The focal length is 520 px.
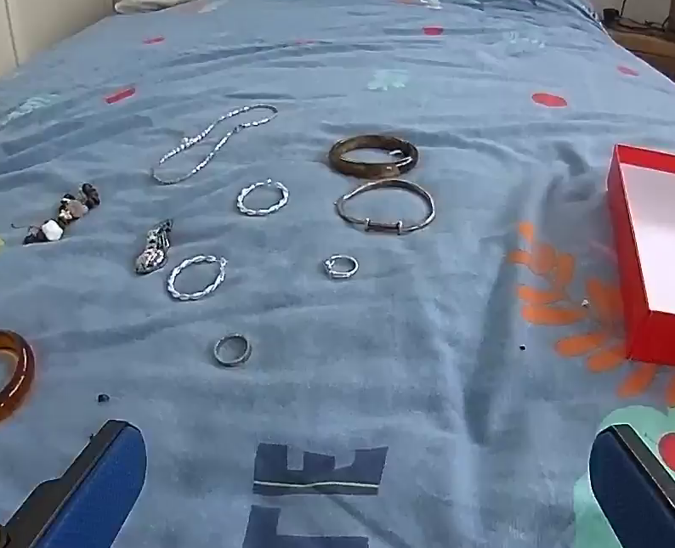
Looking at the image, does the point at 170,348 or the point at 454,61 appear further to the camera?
the point at 454,61

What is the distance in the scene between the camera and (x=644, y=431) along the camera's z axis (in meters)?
0.215

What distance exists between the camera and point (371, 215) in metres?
0.372

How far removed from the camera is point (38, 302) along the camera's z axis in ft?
1.056

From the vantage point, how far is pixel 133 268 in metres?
0.345

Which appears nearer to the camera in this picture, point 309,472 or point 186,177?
point 309,472

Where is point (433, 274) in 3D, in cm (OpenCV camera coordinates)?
(5.8, 0.0, 31.3)

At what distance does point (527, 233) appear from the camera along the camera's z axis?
1.089ft

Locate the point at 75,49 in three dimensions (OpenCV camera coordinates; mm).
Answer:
(-584, -491, 978)

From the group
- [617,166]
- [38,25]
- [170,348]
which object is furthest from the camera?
[38,25]

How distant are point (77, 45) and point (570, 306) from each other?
118.7 centimetres

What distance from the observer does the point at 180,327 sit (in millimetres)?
297

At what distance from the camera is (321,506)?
0.210 metres

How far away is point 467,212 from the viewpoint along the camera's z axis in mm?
370

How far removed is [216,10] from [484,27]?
652mm

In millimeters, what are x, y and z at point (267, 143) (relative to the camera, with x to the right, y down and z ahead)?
(-65, -120, 470)

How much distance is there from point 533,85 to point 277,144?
1.230 ft

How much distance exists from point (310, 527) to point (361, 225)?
0.708 feet

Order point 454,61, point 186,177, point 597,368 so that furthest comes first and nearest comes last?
point 454,61 > point 186,177 > point 597,368

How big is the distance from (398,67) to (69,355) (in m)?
0.569

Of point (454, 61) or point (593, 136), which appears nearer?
point (593, 136)

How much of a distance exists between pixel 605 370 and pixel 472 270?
102 mm

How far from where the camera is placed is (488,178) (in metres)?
0.412
